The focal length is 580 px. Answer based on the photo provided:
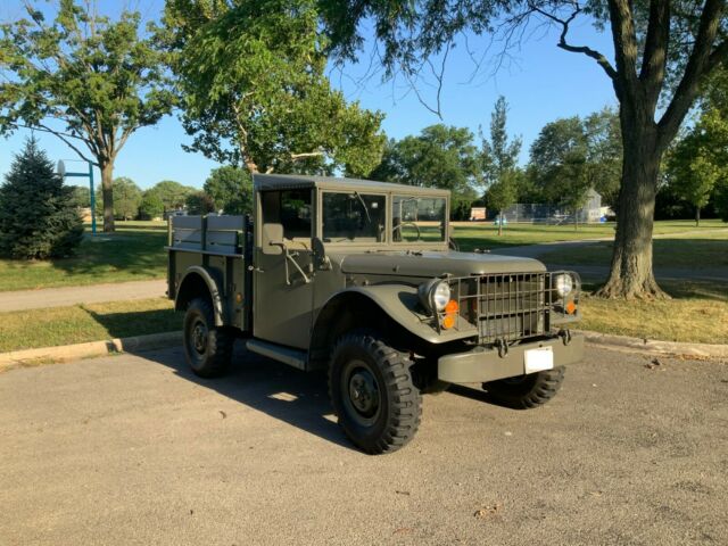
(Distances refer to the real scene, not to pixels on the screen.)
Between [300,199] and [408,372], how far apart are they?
6.28 feet

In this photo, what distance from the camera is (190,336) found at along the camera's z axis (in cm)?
622

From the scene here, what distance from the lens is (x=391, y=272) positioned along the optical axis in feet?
13.9

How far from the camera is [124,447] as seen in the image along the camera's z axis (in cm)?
414

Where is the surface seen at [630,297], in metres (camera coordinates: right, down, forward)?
(4.24, 0.39, 9.17)

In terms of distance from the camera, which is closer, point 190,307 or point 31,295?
point 190,307

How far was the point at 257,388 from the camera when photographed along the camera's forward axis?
562 centimetres

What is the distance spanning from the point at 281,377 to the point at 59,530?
10.2 ft

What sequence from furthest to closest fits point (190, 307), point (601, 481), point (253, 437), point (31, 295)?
1. point (31, 295)
2. point (190, 307)
3. point (253, 437)
4. point (601, 481)

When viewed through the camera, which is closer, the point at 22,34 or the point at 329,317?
the point at 329,317

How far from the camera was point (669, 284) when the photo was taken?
11.1m

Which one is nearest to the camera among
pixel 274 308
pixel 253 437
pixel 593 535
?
pixel 593 535

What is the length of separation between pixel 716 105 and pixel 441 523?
18.8m

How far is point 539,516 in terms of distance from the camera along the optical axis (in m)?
3.10

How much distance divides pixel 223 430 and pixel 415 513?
189 cm

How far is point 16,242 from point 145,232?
12574 millimetres

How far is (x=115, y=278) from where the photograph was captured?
539 inches

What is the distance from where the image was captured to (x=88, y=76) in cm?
2527

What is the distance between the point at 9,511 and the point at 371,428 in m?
2.17

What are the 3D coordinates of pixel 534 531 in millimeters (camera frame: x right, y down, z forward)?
(870, 1324, 2953)

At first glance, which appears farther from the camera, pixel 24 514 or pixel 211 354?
pixel 211 354

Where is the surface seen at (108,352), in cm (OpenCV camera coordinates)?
(-317, 98, 716)

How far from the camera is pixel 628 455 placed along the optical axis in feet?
12.9
